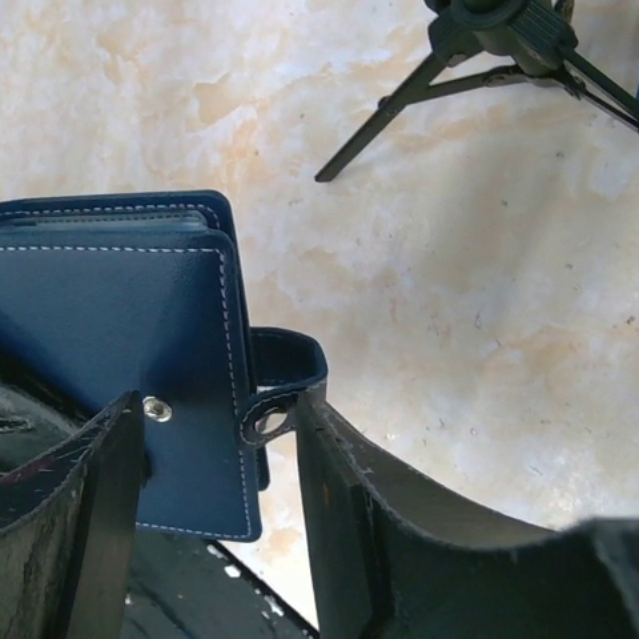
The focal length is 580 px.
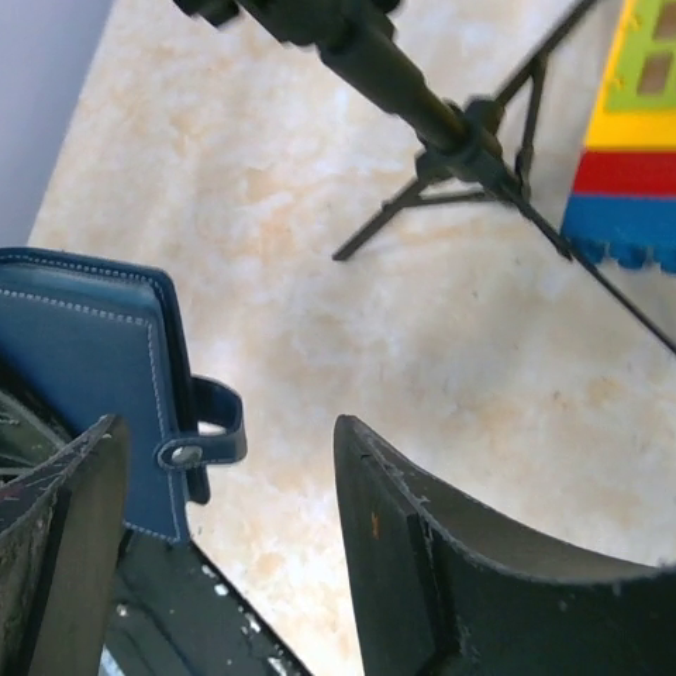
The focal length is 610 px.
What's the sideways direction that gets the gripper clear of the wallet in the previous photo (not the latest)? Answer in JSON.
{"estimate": "right"}
